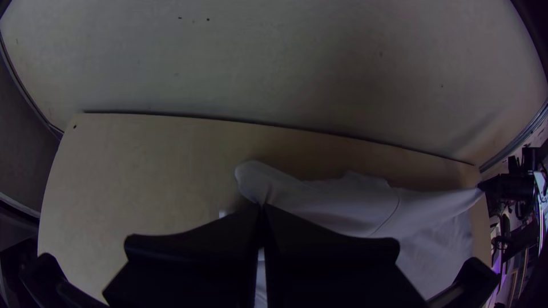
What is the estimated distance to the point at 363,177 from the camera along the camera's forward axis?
0.259m

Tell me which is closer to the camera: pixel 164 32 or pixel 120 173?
pixel 164 32

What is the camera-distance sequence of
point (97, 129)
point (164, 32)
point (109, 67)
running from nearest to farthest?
point (164, 32) < point (109, 67) < point (97, 129)

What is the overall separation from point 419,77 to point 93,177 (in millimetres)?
475

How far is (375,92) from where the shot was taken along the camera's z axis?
23.5cm

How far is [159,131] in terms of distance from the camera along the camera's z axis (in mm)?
246

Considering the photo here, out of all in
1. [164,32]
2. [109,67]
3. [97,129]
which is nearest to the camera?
[164,32]

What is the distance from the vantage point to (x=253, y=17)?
0.157m

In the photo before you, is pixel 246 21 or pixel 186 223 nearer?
pixel 246 21

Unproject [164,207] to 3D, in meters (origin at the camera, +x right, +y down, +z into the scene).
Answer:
(-0.112, 0.059, 0.203)

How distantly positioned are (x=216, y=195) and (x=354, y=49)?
0.233 metres

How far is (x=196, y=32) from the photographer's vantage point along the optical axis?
6.61 inches

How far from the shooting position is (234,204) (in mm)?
220

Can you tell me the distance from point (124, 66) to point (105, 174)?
0.145m

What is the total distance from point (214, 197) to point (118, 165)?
141mm

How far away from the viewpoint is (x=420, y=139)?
31.9 cm

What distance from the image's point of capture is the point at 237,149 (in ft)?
0.840

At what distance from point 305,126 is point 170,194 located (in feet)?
0.731

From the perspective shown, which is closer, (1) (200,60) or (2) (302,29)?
(2) (302,29)

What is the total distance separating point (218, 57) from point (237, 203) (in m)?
0.168

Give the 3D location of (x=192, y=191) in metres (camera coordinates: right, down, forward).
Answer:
(-0.081, 0.041, 0.219)

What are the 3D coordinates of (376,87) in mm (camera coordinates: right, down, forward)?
(158, -95, 227)

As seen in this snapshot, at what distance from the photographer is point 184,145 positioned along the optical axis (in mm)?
244
